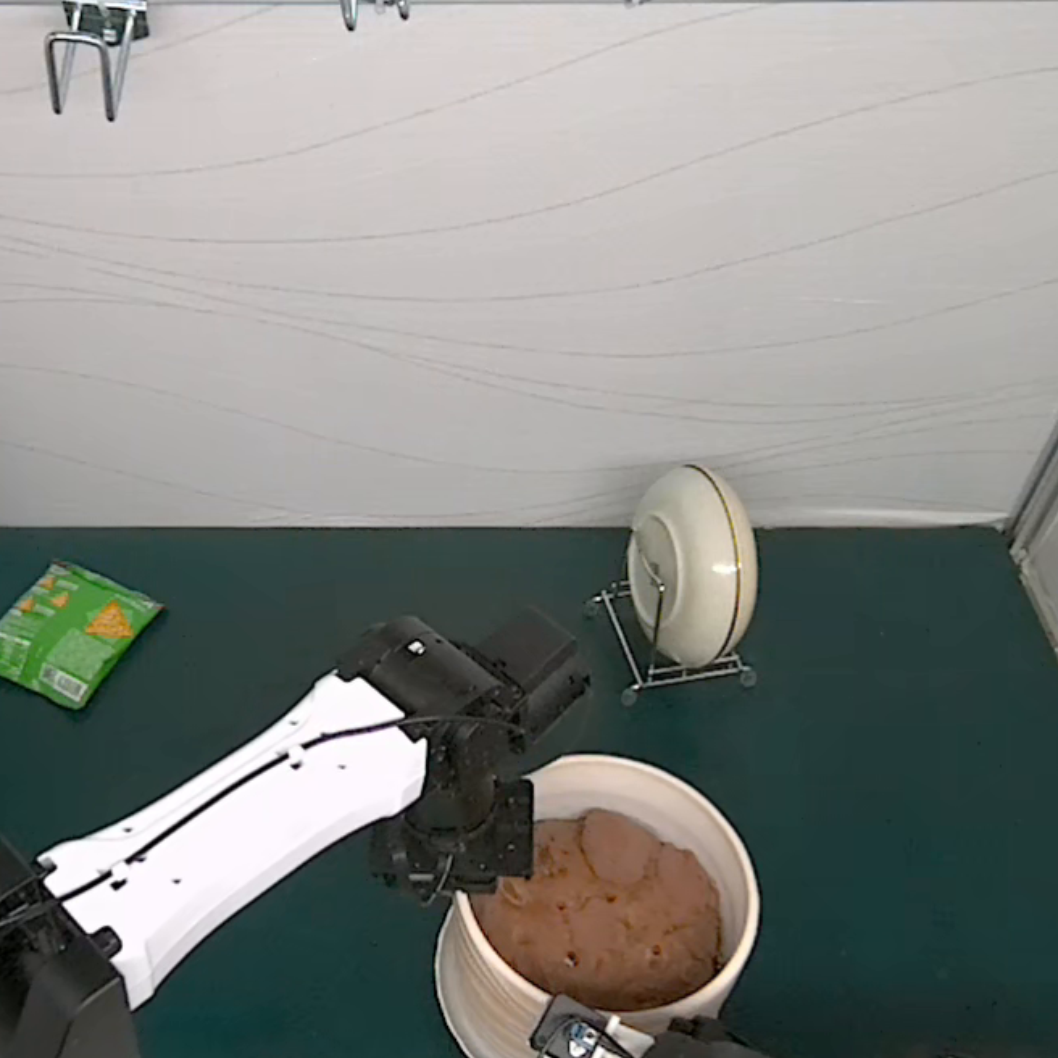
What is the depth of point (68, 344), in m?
1.089
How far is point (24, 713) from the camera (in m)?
1.104
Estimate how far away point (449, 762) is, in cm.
58.9
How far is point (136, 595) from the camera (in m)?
1.171
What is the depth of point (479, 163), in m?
0.948
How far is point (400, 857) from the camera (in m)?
0.730
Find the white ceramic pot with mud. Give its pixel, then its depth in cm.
(639, 900), 84.6 cm
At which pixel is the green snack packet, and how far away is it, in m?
(74, 629), 1.121 m
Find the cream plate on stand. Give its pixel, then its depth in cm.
(692, 544), 98.9 cm
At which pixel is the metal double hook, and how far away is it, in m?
(105, 2), 0.798 m
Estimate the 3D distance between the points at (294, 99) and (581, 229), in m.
0.259
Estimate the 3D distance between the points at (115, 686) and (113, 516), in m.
0.229
